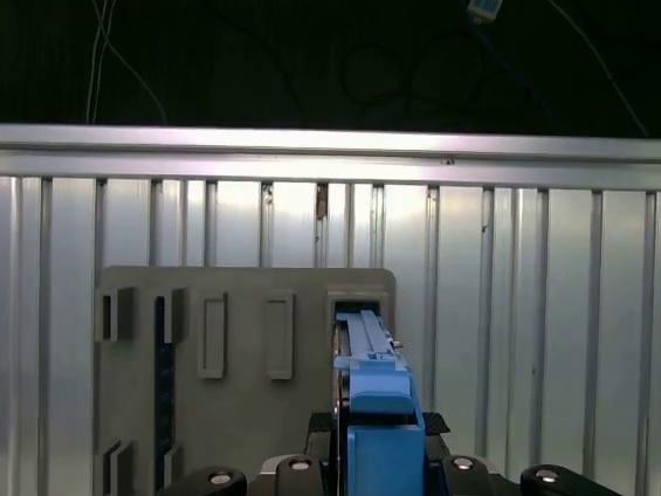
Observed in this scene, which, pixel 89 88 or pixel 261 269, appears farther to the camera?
pixel 89 88

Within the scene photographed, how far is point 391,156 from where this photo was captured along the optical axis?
1.097 feet

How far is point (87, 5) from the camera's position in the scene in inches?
47.24

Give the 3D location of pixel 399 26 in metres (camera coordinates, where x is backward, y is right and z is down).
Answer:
(-1.170, 0.174, -0.560)

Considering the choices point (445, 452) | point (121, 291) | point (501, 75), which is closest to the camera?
point (445, 452)

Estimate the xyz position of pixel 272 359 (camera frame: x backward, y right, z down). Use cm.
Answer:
(-31.8, -4.0, 7.6)

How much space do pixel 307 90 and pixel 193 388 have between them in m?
0.99

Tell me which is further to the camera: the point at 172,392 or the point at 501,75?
the point at 501,75

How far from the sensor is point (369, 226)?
33.5 cm

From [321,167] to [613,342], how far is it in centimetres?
24.9

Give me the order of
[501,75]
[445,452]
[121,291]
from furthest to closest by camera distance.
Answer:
[501,75] → [121,291] → [445,452]

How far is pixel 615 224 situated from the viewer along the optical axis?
13.06 inches

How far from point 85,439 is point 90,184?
0.609 ft

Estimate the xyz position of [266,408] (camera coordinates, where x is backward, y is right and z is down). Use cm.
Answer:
(-32.6, -4.5, 11.3)

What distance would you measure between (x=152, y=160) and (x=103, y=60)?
3.472ft

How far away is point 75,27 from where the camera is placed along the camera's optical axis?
120.2cm

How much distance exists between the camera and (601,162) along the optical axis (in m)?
0.33

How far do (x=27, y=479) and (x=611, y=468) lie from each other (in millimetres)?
429

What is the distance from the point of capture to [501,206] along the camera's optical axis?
13.12 inches

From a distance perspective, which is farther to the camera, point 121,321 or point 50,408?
point 50,408

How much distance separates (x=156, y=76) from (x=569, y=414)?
3.940 feet

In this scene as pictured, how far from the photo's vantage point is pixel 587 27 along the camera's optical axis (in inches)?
45.56

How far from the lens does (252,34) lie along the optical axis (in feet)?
3.89
